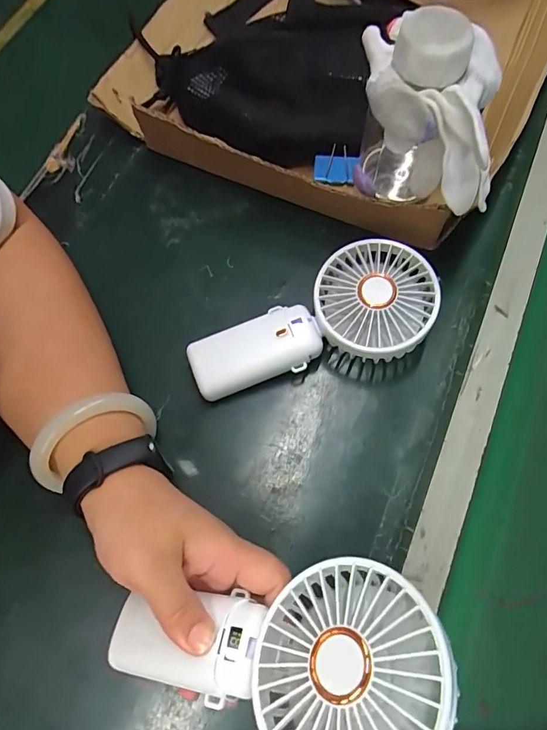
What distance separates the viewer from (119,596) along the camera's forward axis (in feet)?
0.956

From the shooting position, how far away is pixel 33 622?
0.968 feet

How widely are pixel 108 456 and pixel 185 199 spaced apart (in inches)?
9.41

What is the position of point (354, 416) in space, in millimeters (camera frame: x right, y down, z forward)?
(61, 39, 332)

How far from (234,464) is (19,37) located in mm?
1873

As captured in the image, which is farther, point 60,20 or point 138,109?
point 60,20

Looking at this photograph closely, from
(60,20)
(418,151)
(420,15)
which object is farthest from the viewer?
(60,20)

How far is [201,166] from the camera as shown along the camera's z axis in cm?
39.5

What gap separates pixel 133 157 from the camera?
1.368ft

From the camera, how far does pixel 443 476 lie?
1.042ft

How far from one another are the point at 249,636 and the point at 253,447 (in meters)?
0.127

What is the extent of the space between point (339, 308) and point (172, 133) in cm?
19.6

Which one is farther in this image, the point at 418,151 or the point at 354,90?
the point at 354,90

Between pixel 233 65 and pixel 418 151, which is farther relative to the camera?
pixel 233 65

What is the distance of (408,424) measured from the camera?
0.326m

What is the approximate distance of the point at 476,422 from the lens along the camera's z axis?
0.332m

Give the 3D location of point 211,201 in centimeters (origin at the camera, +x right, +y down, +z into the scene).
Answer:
(-5.3, -14.3, 39.6)

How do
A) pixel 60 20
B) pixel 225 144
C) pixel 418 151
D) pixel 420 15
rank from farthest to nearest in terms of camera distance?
pixel 60 20 → pixel 225 144 → pixel 418 151 → pixel 420 15

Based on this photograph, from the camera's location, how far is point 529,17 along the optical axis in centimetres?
48.2

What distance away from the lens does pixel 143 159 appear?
414 mm

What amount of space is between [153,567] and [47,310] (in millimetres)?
175

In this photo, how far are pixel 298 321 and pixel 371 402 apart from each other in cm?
8.2

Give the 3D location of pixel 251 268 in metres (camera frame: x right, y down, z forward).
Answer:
(-0.018, -0.081, 0.377)
